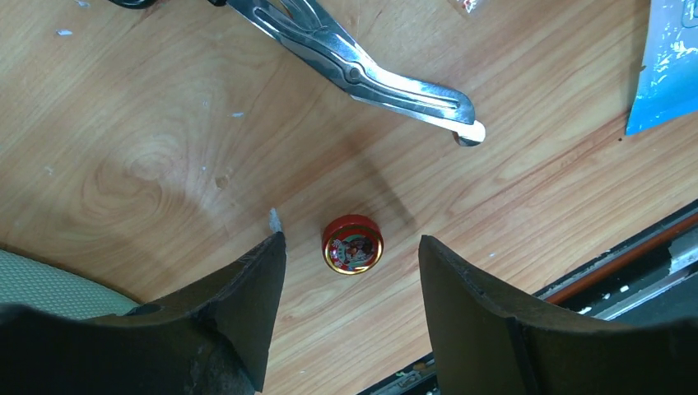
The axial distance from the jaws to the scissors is 2.9 cm.
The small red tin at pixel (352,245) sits 0.4 cm from the gripper's fingertips.
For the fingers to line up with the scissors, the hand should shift 0.4 cm to the right.
